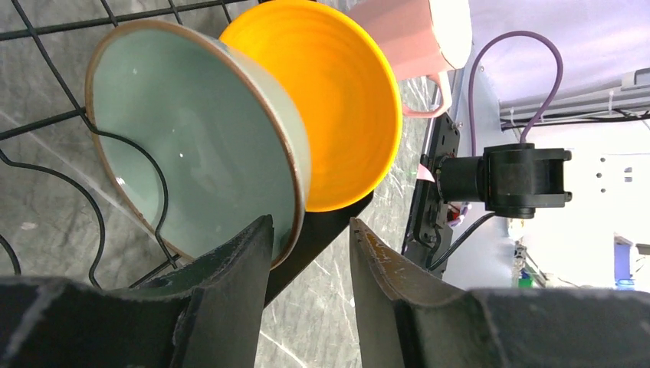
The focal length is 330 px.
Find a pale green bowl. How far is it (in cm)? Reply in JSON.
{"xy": [182, 95], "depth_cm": 15.6}
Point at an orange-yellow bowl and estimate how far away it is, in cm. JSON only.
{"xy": [316, 51], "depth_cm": 19.0}
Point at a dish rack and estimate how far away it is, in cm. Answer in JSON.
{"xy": [32, 32], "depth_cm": 14.6}
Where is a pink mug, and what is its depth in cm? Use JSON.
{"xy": [418, 30], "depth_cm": 24.7}
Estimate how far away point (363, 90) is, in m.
0.19
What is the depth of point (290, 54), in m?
0.20
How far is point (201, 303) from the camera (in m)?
0.06
